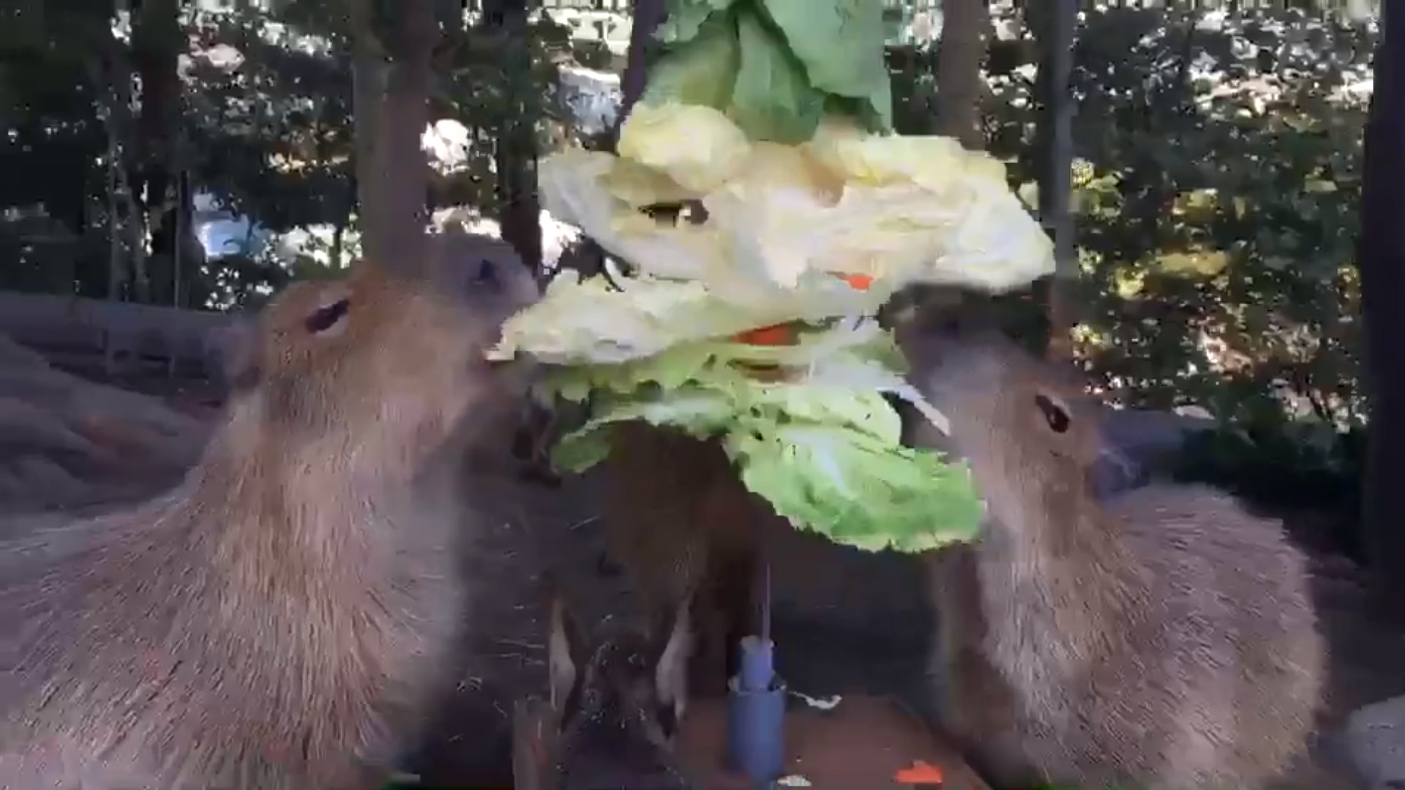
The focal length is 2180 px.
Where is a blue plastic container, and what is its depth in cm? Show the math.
Position in the image: (756, 716)
Opposite edges: (756, 637), (757, 785)
Span in the image = sqrt((757 - 756)^2 + (785 - 637)^2) = 148 px
True span ≈ 13.8 cm
Distance from the camera = focal length * true span / span in the image = 2180 * 13.8 / 148 = 203.3 cm
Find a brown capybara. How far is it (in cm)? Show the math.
Position in the image: (686, 538)
Opposite edges: (644, 423), (725, 690)
Span in the image = sqrt((725 - 644)^2 + (690 - 423)^2) = 279 px
True span ≈ 26.2 cm
Distance from the camera = focal length * true span / span in the image = 2180 * 26.2 / 279 = 204.7 cm
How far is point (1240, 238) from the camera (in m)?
2.231
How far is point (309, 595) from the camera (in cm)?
201.2
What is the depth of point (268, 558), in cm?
200.7
